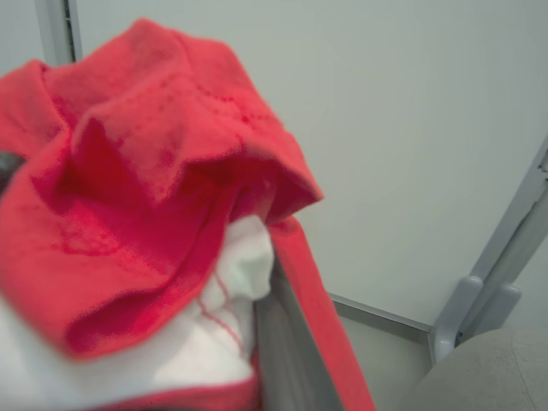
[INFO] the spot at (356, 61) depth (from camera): 52.6 cm.
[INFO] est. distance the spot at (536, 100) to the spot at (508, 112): 3.7 cm.
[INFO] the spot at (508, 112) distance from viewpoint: 50.9 cm.
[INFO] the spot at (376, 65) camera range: 52.2 cm.
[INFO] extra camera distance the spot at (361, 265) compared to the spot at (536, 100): 19.7 cm.
